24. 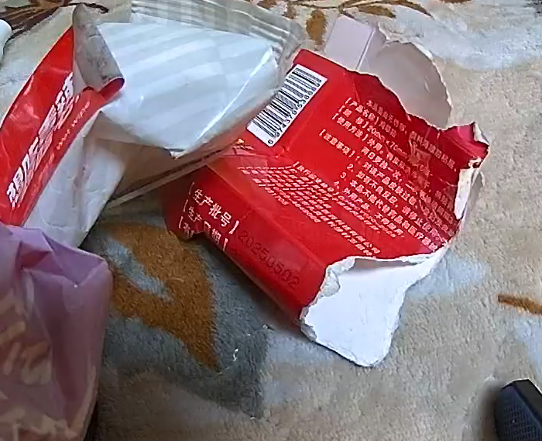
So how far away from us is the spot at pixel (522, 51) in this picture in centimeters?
19.9 cm
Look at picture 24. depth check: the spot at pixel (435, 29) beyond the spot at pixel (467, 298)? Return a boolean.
True
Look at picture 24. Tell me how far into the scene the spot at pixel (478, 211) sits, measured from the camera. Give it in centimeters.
13.7 cm
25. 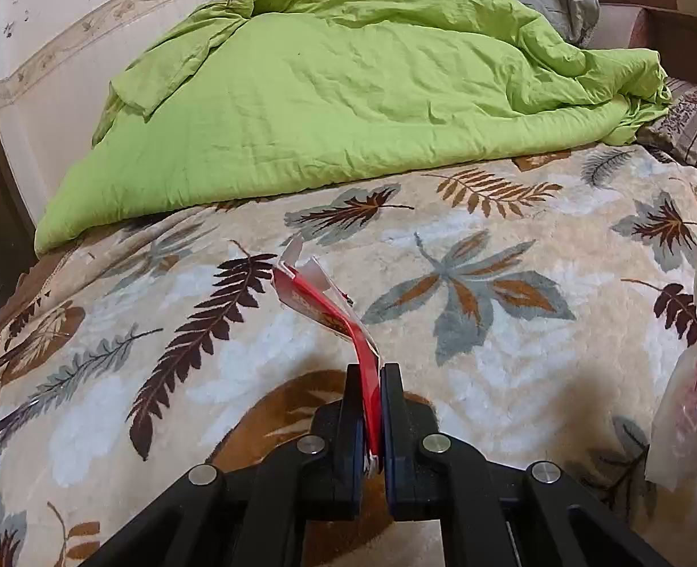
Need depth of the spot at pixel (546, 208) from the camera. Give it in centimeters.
32.9 cm
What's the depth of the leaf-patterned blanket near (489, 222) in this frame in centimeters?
33.3 cm
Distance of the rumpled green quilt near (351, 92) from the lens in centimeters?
50.3 cm
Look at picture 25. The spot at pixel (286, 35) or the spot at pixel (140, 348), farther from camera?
The spot at pixel (286, 35)
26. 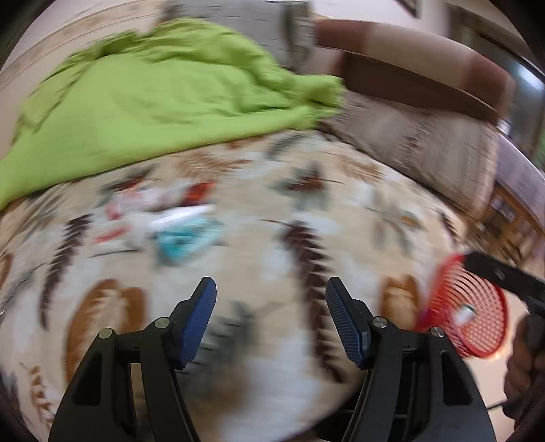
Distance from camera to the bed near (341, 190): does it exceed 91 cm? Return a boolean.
False
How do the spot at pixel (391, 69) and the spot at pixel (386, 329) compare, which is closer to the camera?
The spot at pixel (386, 329)
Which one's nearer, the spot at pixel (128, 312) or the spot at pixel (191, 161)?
The spot at pixel (128, 312)
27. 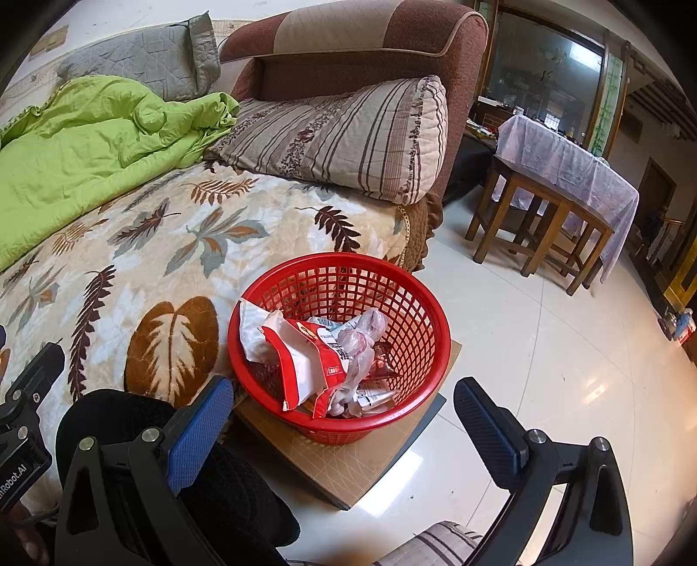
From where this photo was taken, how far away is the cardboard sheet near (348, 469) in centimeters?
30.4 cm
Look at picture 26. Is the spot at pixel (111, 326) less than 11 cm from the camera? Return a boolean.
False
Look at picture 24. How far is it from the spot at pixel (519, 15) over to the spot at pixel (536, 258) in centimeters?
17.3 cm
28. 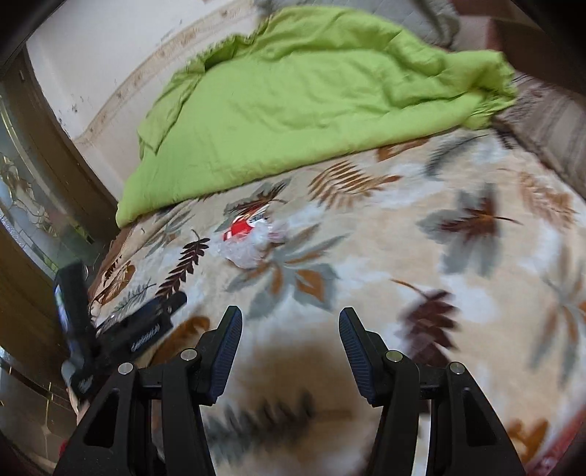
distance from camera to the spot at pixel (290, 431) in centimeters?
15.3 cm
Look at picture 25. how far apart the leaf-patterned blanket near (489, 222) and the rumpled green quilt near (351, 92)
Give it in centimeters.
32.8 cm
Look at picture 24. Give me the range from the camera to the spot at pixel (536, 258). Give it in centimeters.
12.5 cm
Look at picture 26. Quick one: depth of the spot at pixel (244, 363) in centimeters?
17.0 cm
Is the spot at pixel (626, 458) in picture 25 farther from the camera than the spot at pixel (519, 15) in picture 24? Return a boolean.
False
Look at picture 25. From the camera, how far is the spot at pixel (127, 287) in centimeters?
35.9 cm
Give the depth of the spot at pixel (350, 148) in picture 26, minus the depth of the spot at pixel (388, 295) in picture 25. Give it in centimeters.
29.7 cm
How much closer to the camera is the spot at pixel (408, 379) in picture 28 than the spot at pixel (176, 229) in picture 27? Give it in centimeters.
30.2 cm
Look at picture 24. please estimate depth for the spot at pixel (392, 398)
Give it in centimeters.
10.2 cm
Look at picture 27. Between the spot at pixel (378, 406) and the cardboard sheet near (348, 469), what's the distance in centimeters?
10.9 cm
